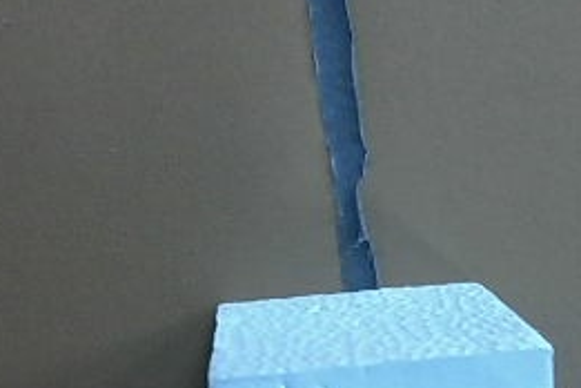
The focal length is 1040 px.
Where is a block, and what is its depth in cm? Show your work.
Location: (401, 357)
Edges: (211, 370), (550, 349)
Span in the image = sqrt((550 - 211)^2 + (370 - 349)^2) = 340 px
Real span: about 5.8 cm
Depth = focal length * real span / span in the image = 1040 * 5.8 / 340 = 17.7 cm
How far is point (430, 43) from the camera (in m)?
0.230
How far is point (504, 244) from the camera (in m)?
0.236
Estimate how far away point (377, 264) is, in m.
0.234
